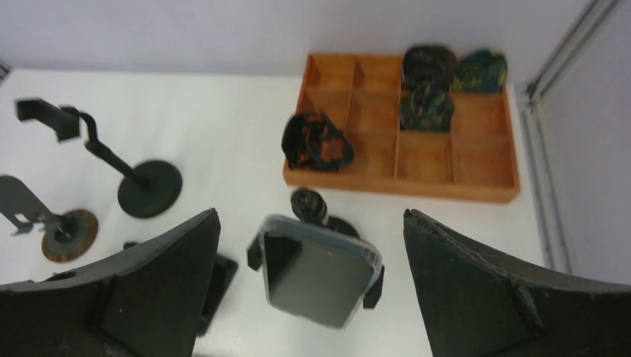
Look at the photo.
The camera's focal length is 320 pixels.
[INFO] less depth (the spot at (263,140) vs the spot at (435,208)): the spot at (435,208)
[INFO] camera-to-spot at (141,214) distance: 53 centimetres
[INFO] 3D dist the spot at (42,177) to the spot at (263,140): 43 centimetres
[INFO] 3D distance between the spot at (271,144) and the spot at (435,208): 30 centimetres
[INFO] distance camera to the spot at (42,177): 61 centimetres
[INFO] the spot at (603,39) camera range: 45 centimetres
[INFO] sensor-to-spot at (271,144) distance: 58 centimetres
